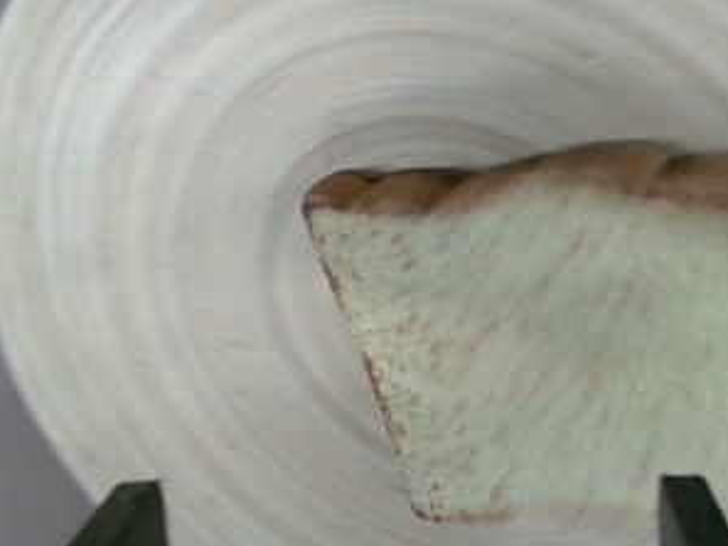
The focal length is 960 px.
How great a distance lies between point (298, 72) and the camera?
0.878 ft

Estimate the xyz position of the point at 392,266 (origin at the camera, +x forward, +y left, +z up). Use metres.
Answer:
(0.271, -0.008, 0.002)

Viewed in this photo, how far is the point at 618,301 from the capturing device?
24.3 cm

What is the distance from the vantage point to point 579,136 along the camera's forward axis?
24.6 cm

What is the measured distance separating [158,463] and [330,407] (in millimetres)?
68

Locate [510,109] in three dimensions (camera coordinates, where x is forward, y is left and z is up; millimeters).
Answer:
(251, -39, 44)

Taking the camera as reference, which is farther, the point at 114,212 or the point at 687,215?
the point at 114,212

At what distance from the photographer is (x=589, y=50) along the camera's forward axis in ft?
0.746

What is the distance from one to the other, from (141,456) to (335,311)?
0.311ft

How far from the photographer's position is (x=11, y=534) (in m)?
0.490

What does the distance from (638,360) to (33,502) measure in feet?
1.060

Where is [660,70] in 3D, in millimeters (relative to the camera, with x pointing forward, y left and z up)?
(220, -71, 49)

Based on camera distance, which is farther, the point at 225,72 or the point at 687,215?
the point at 225,72

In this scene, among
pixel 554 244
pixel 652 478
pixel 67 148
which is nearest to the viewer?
pixel 554 244

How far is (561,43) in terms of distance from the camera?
22.9 cm

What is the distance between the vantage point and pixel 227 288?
323 millimetres

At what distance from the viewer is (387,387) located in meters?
0.295

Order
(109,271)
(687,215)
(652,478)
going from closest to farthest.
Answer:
(687,215) → (652,478) → (109,271)

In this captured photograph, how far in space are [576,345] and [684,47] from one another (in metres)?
0.086

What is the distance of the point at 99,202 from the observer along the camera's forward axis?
12.21 inches

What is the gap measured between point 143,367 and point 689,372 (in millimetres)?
188

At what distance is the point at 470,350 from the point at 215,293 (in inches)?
3.78
